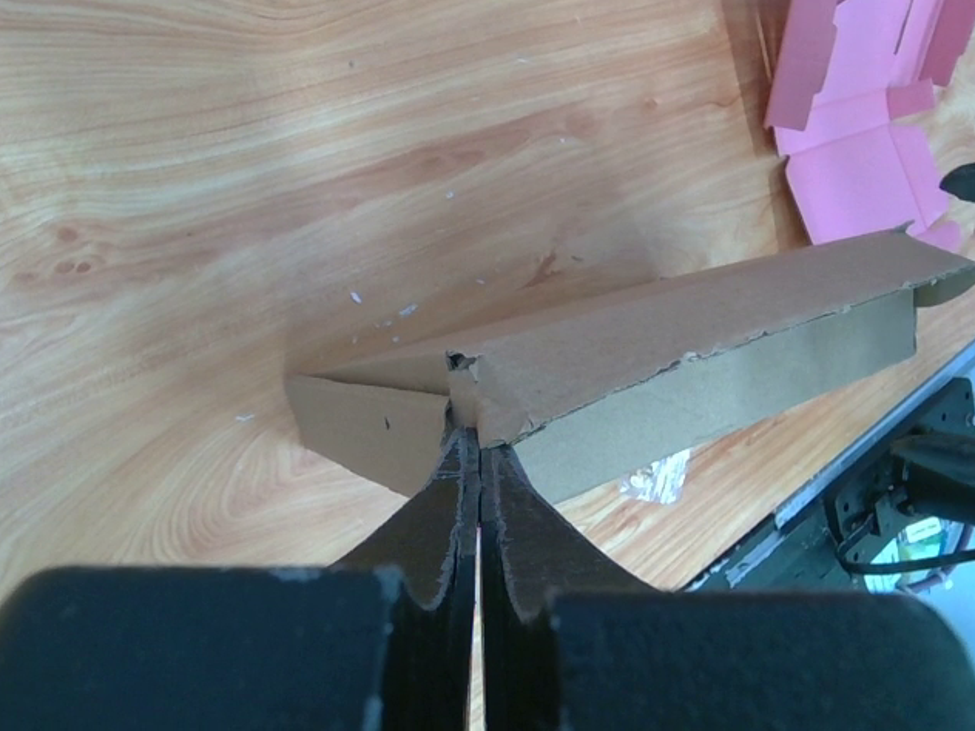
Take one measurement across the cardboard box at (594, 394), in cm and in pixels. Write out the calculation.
Actual size ≈ 21.2 cm
Edges: (335, 460), (913, 313)
Size in pixels = √((913 - 335)² + (460 - 313)²) = 596 px
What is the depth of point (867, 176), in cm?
44.7
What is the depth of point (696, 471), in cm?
38.5
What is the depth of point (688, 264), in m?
0.371
